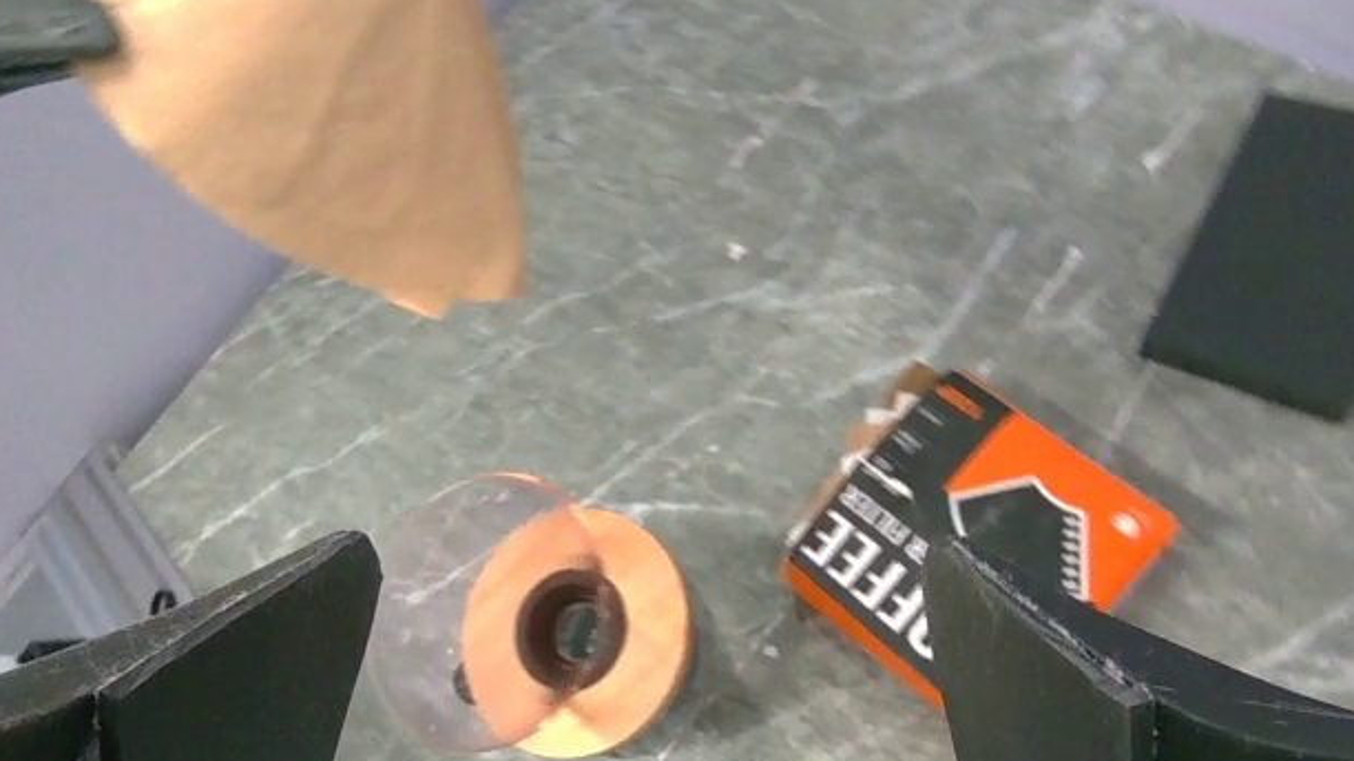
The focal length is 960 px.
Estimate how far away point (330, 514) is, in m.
0.685
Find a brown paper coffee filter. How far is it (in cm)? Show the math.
Pixel: (299, 85)
Edges: (169, 175), (504, 93)
Span in pixels = √((504 - 169)² + (175 - 93)²) = 345 px
Physical span ≈ 9.7 cm
Distance = focal length · physical span / span in pixels = 960 · 9.7 / 345 = 27.0 cm
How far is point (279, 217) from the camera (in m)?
0.270
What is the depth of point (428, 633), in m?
0.619
